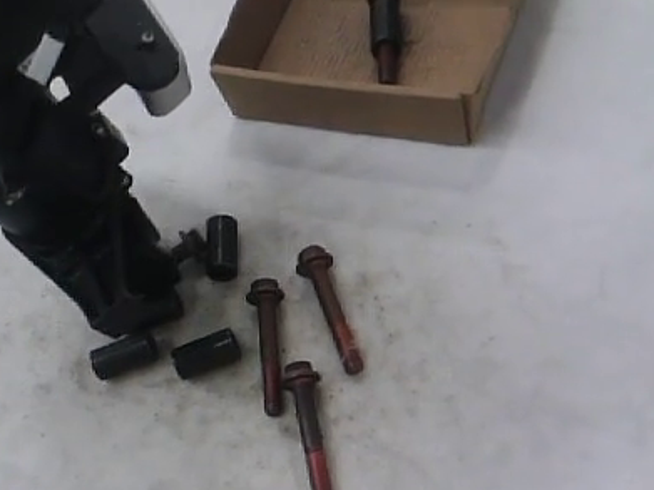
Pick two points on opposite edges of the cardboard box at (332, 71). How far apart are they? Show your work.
Physical size: about 15.9 cm
Endpoints: (211, 71), (495, 71)
Size in the image = 495 - 211 = 284 px
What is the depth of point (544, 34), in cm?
46.8
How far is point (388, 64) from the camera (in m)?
0.48
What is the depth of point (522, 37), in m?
0.47
